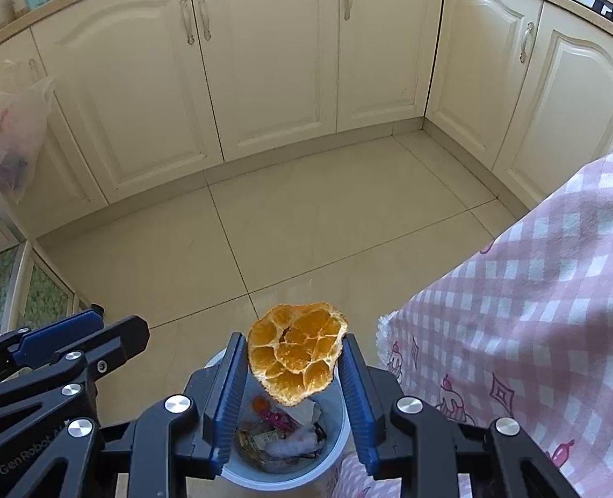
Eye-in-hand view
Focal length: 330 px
Query: How far would I have to move to get from the spot at pixel (433, 58) to the spot at pixel (144, 294) in a straight line? (in cm)
Result: 131.1
Query: Less than 48 centimeters from the camera: is that where the spot at pixel (346, 484) is? Write 1 for yes and 0 for no.
Result: 1
Query: the spot at pixel (144, 294) or the spot at pixel (275, 115) nearer to camera
Result: spot at pixel (144, 294)
Query: is the spot at pixel (101, 369) closer than 7 centimeters to the camera
Write 1 for yes and 0 for no.
Result: 0
Query: The spot at pixel (476, 199) vs the spot at pixel (50, 87), which is nearer the lens?
Result: spot at pixel (50, 87)
Query: Is the spot at pixel (433, 58) nearer than 160 centimeters to the camera or not? Write 1 for yes and 0 for no.
Result: 1
